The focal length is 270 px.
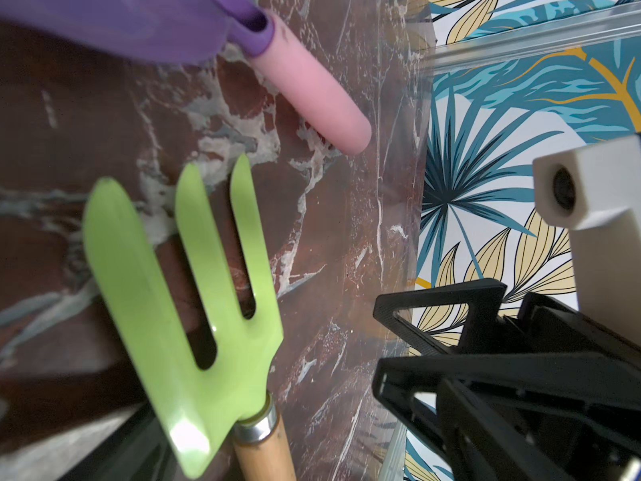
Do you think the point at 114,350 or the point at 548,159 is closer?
the point at 114,350

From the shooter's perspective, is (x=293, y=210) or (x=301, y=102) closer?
(x=301, y=102)

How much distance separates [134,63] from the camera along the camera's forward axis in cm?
7.4

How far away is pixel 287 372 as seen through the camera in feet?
0.533

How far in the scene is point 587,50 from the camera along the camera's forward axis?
1.551ft

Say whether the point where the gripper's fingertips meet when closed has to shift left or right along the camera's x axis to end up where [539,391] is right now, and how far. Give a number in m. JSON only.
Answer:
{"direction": "right", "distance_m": 0.073}

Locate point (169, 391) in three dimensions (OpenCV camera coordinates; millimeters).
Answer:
(-43, 40, 75)

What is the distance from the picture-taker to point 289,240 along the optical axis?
0.150m

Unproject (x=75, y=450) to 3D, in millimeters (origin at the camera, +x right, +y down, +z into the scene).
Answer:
(-66, 53, 70)

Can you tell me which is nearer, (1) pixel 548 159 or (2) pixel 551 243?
(1) pixel 548 159

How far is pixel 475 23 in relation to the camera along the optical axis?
47.9 centimetres

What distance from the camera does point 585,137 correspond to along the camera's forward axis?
0.483 m

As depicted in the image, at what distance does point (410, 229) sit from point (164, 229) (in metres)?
0.445

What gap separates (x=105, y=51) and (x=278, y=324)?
110 mm

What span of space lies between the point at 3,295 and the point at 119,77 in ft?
0.184

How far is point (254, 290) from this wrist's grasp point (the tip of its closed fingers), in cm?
4.8

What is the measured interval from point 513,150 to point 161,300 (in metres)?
0.644

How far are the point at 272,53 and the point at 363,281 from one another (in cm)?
21.6

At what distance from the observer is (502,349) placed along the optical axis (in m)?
0.169

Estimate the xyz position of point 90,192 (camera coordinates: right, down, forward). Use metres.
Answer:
(-0.060, -0.012, 0.068)

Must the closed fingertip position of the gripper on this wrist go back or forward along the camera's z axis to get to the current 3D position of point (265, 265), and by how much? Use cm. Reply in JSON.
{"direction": "forward", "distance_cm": 3.0}

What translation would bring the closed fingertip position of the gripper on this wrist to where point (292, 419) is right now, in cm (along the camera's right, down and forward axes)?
(-1.6, 5.7, 7.8)

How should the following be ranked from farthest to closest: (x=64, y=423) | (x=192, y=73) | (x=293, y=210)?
(x=293, y=210)
(x=192, y=73)
(x=64, y=423)

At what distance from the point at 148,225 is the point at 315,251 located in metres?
0.109

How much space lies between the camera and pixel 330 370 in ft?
0.723

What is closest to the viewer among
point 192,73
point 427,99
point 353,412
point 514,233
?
point 192,73

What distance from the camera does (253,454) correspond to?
0.114 metres
